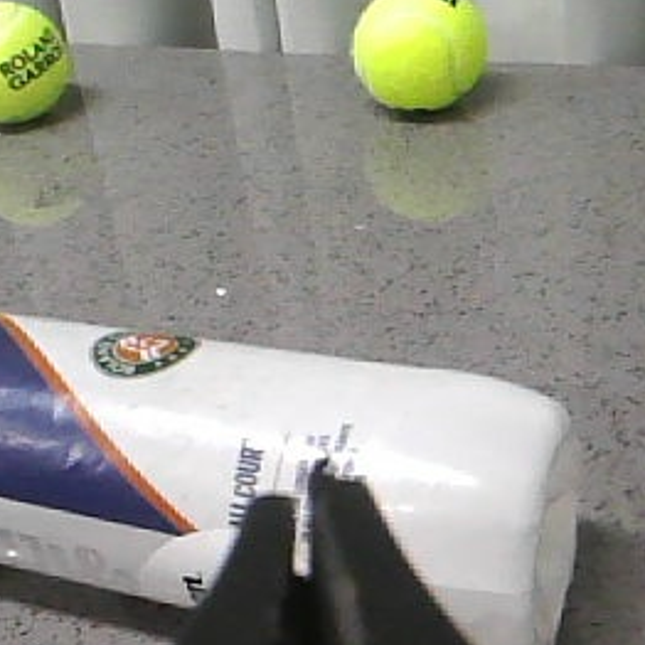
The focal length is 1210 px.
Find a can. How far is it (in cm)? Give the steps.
Pixel: (80, 451)
Endpoints: (170, 601), (221, 342)
Apparent size = √((221 - 170)² + (601 - 342)²) = 264 px
Actual size ≈ 6.9 cm
Distance from the camera = focal length × actual size / apparent size = 1210 × 6.9 / 264 = 31.6 cm
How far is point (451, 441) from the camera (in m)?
0.294
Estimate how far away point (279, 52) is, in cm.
74.4
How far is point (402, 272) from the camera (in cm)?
49.9
